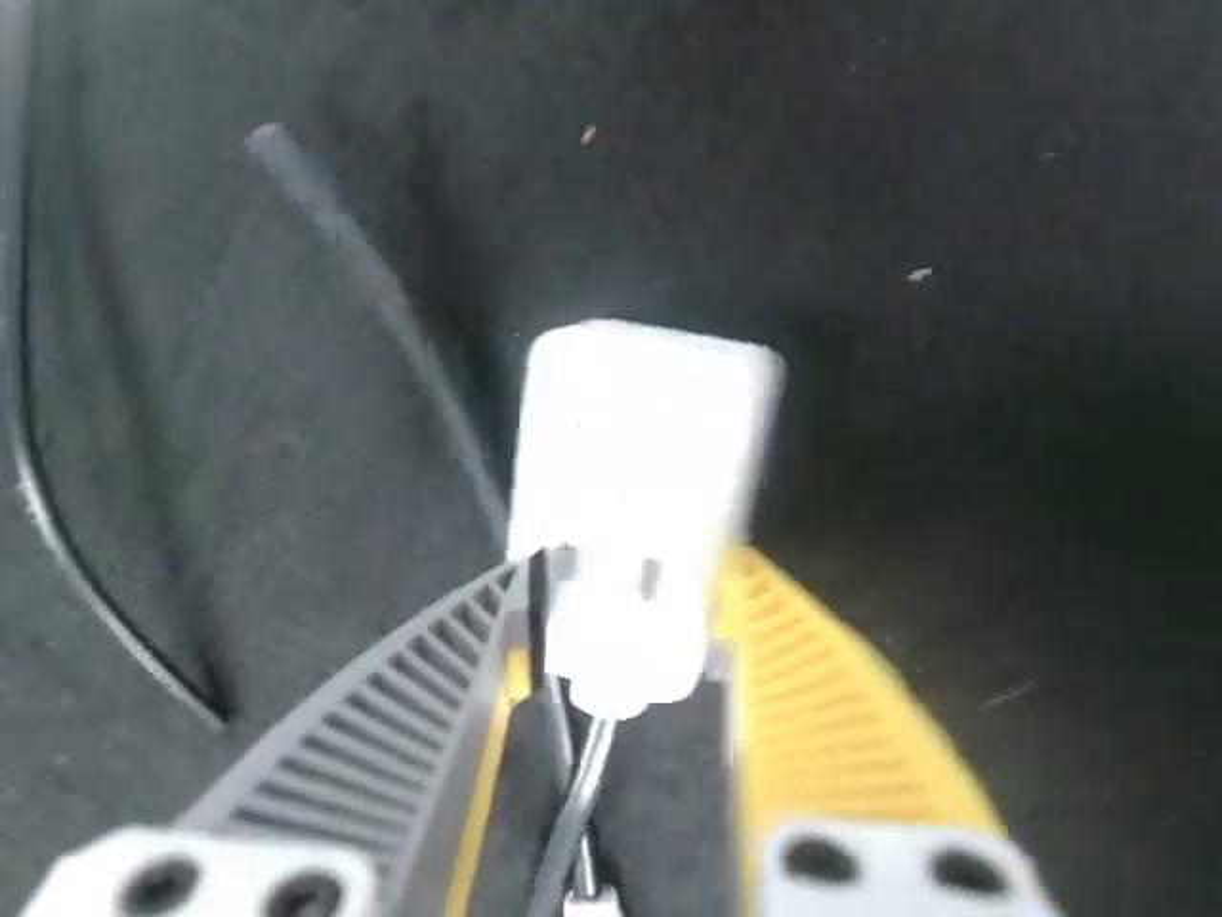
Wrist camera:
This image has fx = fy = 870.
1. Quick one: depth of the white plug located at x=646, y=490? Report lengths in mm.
114 mm
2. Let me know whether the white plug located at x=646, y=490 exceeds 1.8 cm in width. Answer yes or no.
Yes
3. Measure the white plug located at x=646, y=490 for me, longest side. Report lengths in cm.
5.4 cm
